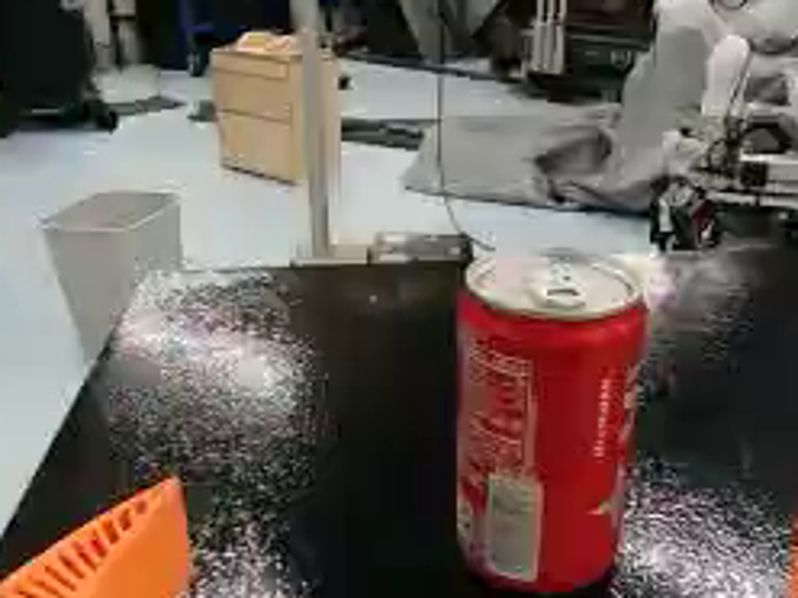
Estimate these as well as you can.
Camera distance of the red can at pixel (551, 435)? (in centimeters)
The red can at pixel (551, 435) lies at roughly 22.8 cm from the camera.
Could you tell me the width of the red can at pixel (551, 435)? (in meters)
The red can at pixel (551, 435) measures 0.053 m across.
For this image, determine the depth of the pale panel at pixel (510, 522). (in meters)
The pale panel at pixel (510, 522) is at a depth of 0.247 m.
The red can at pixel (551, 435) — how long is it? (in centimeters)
End to end, the red can at pixel (551, 435) spans about 11.2 cm.
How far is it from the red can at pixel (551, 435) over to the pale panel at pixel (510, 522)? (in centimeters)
The straight-line distance between the red can at pixel (551, 435) and the pale panel at pixel (510, 522) is 3.7 cm.
